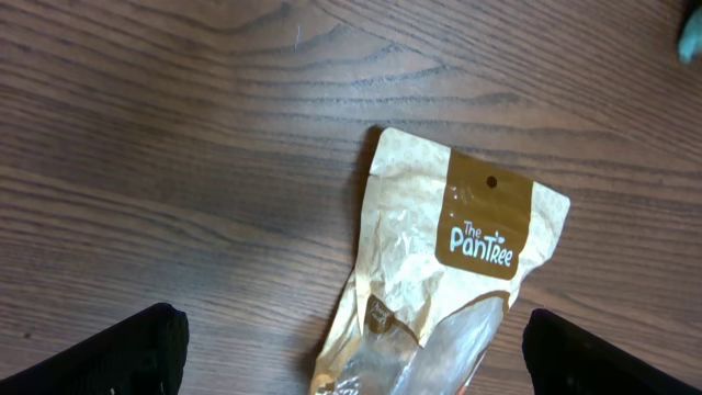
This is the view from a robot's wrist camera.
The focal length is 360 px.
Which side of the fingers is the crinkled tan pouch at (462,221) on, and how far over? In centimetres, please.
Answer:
right: 6.3 centimetres
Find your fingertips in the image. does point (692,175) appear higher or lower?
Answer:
higher
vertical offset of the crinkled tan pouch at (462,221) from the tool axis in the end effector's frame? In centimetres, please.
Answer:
down: 2.9 centimetres
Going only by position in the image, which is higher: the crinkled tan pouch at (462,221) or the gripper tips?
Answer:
the crinkled tan pouch at (462,221)
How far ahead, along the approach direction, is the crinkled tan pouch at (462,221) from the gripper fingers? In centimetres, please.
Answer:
10.6 centimetres
